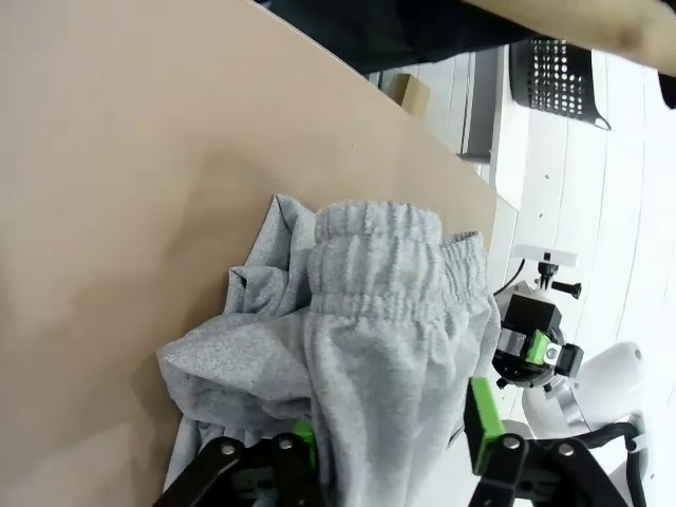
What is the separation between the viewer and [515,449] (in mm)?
89

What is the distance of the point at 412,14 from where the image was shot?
37.8 cm

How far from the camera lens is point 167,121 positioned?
124mm

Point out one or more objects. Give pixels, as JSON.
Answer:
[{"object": "gathered waistband", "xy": [396, 277]}]

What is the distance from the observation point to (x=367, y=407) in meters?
0.115

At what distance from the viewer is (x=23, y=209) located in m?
0.085

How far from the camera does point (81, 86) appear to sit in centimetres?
9.2

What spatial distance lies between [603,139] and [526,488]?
1.394 m

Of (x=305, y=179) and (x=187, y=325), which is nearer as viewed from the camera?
(x=187, y=325)

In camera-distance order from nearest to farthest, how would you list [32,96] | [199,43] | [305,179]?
[32,96], [199,43], [305,179]

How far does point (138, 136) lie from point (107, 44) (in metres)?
0.035

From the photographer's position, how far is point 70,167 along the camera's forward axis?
96 millimetres

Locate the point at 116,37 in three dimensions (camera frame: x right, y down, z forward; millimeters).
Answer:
(-72, -73, 96)

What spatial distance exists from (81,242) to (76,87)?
50mm

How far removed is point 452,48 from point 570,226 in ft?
3.367

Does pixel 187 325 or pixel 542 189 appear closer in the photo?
pixel 187 325

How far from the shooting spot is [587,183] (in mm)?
1111

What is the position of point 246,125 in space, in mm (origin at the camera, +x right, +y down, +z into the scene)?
(-40, -59, 159)
